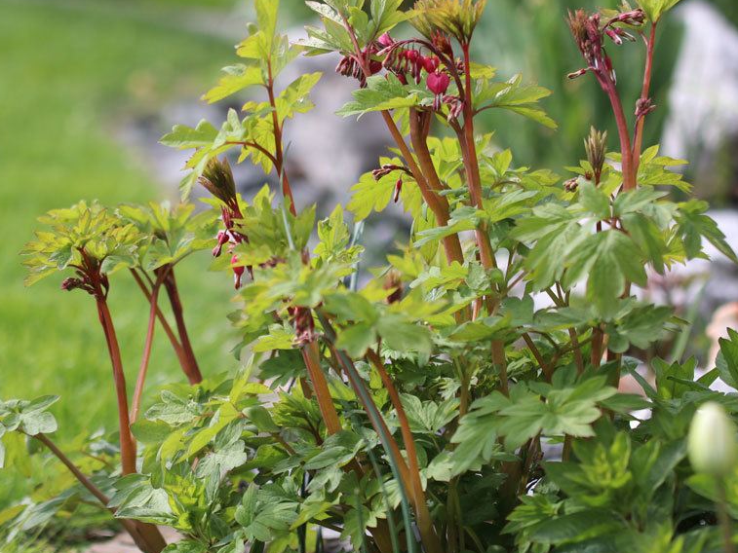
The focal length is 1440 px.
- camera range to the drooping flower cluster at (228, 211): 99 cm
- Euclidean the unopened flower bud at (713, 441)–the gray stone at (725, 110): 148 cm
